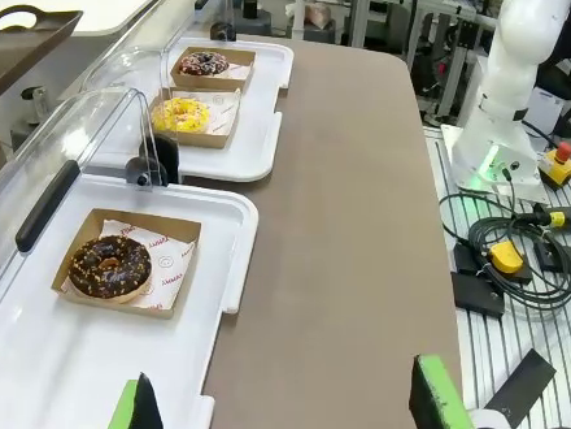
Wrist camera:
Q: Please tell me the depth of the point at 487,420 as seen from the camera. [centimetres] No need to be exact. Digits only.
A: 11
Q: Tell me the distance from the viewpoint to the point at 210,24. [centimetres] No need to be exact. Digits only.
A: 102
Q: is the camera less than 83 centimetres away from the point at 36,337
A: yes
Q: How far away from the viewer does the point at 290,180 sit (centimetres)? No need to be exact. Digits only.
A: 68
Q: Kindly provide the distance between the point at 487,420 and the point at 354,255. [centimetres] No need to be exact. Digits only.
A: 47
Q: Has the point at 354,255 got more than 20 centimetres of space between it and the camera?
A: yes
